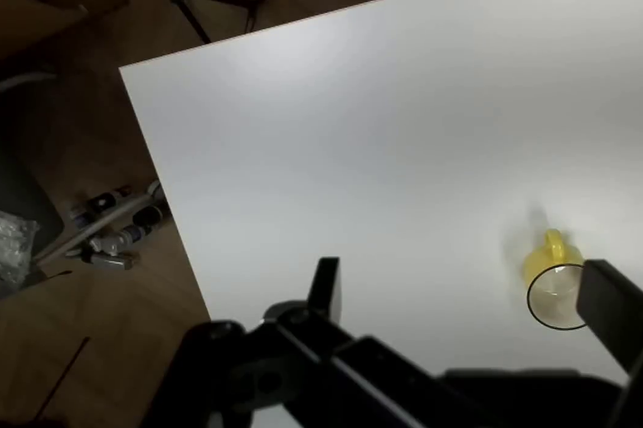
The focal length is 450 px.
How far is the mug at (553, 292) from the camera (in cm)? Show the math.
True span ≈ 12.7 cm
Opposite edges: (552, 229), (554, 328)
Apparent span = sqrt((554 - 552)^2 + (328 - 229)^2) = 99 px
Distance from the camera = focal length * true span / apparent span = 450 * 12.7 / 99 = 57.7 cm
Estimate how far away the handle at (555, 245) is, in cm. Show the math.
True span ≈ 4.6 cm
Opposite edges: (550, 229), (562, 263)
Apparent span = sqrt((562 - 550)^2 + (263 - 229)^2) = 36 px
Distance from the camera = focal length * true span / apparent span = 450 * 4.6 / 36 = 57.5 cm
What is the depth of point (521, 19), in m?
0.535
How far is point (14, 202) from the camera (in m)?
1.151
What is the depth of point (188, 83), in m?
0.636
